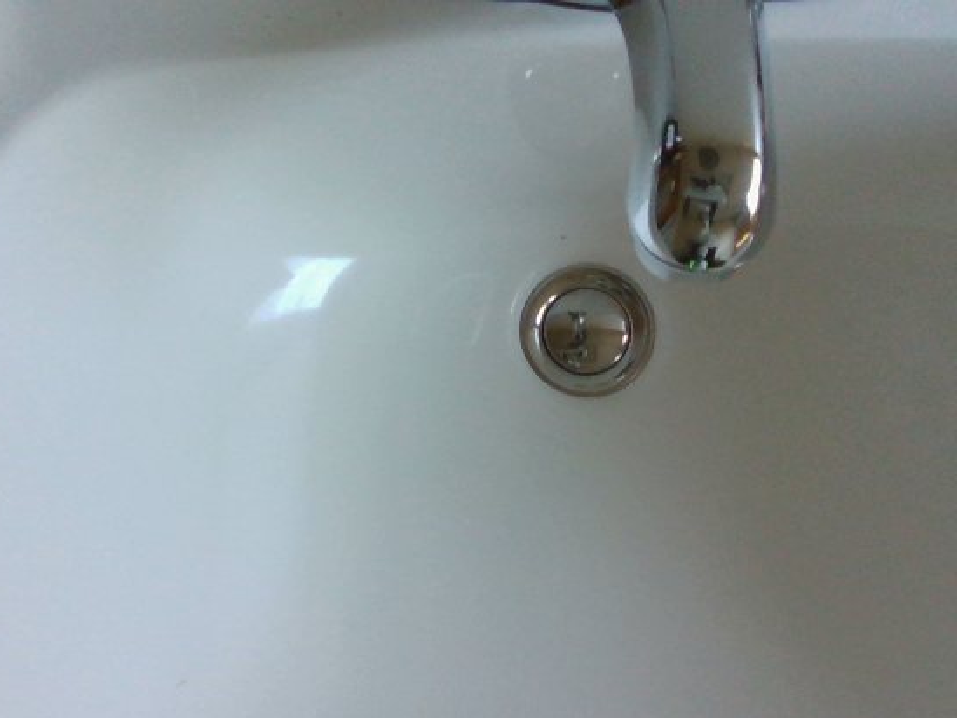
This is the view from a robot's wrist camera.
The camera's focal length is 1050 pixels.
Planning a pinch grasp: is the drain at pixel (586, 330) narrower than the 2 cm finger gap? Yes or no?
no
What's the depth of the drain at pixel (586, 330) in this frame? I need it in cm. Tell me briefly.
Measured from the camera, the drain at pixel (586, 330) is 43.6 cm away.
